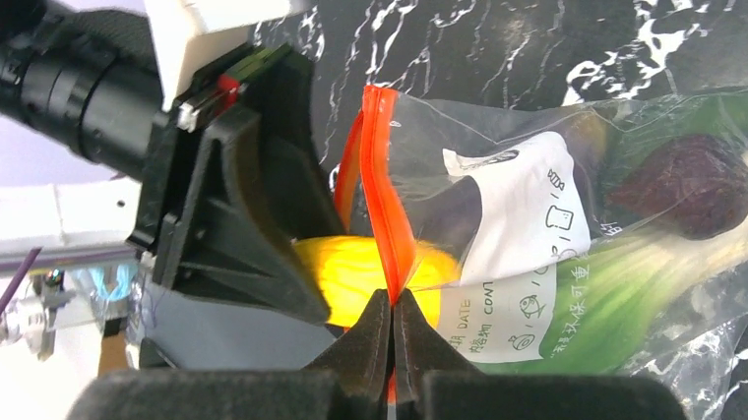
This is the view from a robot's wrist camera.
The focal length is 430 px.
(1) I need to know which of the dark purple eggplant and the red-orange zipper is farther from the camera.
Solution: The dark purple eggplant.
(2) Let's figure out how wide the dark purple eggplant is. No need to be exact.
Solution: Approx. 0.06 metres.
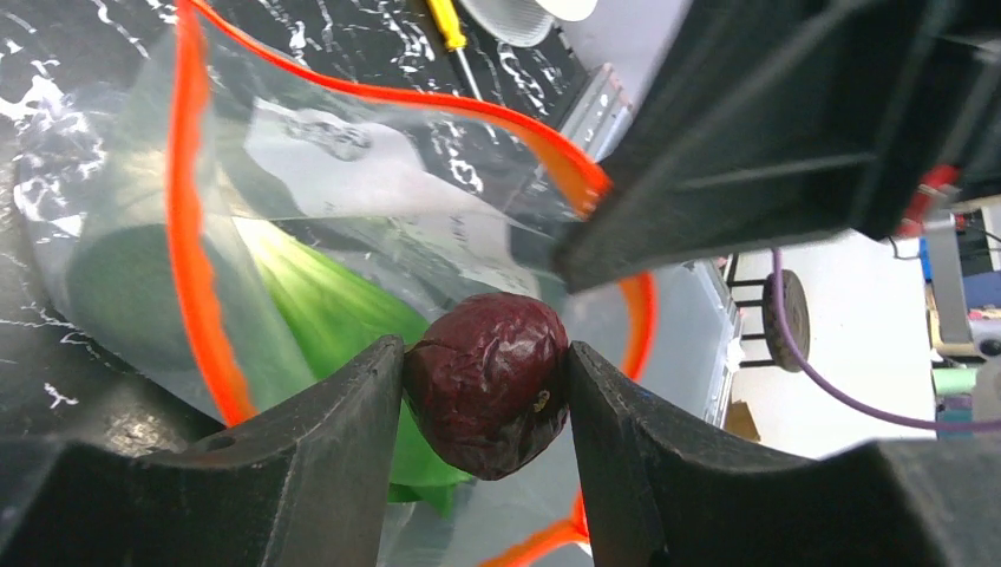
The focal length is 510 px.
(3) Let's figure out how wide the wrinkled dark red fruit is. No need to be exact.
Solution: Approx. 0.05 metres.
